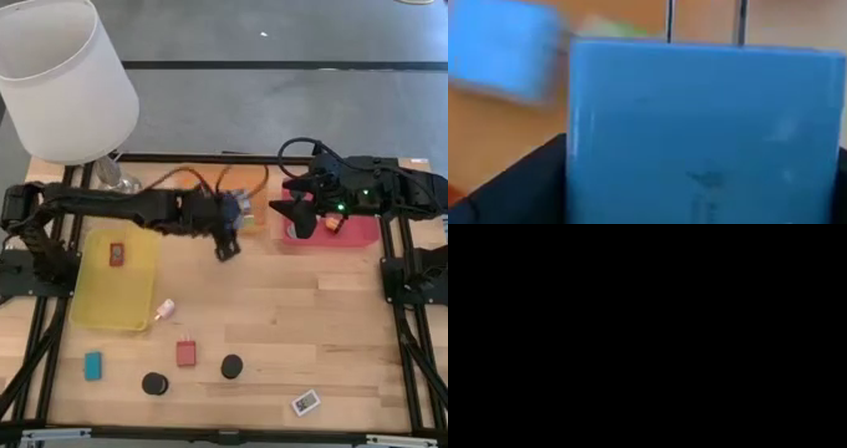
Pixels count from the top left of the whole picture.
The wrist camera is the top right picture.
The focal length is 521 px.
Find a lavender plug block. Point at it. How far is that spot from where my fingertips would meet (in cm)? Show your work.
Where the fingertips would meet: at (686, 158), depth ≈ 11.0 cm
Lavender plug block: at (702, 194), depth ≈ 8.4 cm
Forward = object depth − fingertip depth = 8.4 − 11.0 = -2.6 cm
Right of the fingertips ≈ 0.0 cm
Down from the fingertips ≈ 0.1 cm
Total distance = √(forward² + right² + down²) = √((-2.6)² + 0.0² + 0.1²) = 2.6 cm
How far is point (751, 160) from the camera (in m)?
0.084
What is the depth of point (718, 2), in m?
0.291
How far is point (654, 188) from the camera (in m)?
0.084
